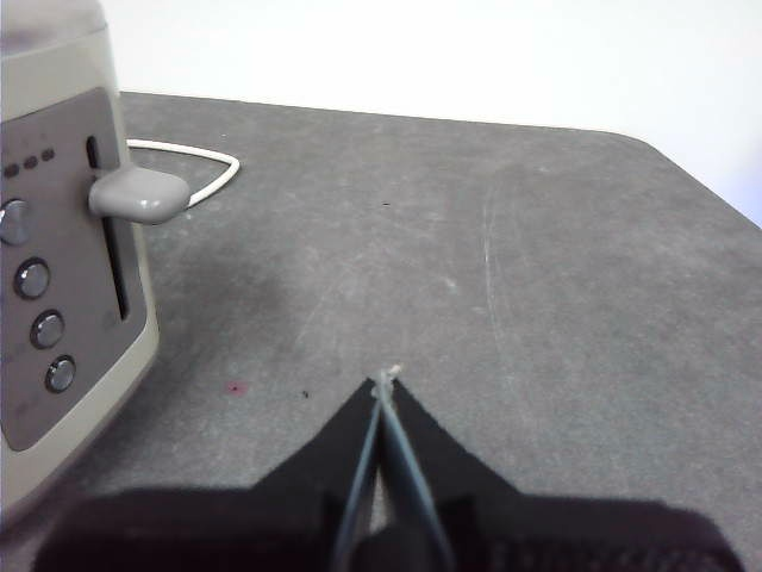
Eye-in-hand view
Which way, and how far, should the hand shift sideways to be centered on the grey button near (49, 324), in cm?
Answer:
Laterally, the grey button near (49, 324) lies away from the gripper tips by 11.8 cm to the left.
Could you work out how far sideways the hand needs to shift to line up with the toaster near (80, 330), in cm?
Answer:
In the left-right direction, the toaster near (80, 330) is displaced from the claw by 11.7 cm to the left.
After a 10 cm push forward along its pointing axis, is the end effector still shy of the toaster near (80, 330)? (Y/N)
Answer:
N.
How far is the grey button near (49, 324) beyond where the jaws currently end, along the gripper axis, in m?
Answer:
The axial distance from the jaws to the grey button near (49, 324) is 0.055 m.
